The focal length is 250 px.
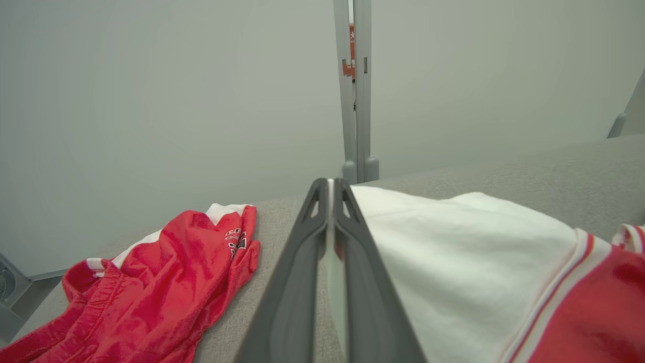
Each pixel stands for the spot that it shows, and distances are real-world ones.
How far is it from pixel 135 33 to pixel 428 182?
1.977 feet

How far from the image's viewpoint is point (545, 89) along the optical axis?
68.9cm

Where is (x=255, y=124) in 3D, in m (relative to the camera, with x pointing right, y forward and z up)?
(-0.163, 0.595, 0.119)

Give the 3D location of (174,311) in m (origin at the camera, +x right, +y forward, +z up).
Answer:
(-0.118, 0.191, -0.110)

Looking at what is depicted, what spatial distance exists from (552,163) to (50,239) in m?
1.162

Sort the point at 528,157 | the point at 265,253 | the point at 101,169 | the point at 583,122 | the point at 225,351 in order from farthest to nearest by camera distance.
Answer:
the point at 583,122, the point at 101,169, the point at 528,157, the point at 265,253, the point at 225,351

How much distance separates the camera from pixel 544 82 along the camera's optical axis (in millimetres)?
676

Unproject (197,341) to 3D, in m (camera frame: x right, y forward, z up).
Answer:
(-0.099, 0.190, -0.133)

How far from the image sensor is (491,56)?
614 mm

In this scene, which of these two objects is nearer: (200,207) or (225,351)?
(225,351)

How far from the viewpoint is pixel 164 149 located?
23.00 inches

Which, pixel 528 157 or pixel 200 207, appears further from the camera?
pixel 200 207

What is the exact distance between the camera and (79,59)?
0.461 metres

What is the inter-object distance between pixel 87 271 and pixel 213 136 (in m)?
0.388

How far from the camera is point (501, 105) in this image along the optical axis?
68.8 centimetres

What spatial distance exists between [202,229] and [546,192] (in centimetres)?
41.9

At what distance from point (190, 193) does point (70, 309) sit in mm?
484

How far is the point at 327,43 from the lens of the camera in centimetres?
53.5

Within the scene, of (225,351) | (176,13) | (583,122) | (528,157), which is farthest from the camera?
(583,122)

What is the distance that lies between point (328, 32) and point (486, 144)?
0.582 metres

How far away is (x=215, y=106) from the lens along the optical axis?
55.8 centimetres

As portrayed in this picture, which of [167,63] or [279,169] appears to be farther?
[279,169]

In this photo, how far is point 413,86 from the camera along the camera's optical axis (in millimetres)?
620
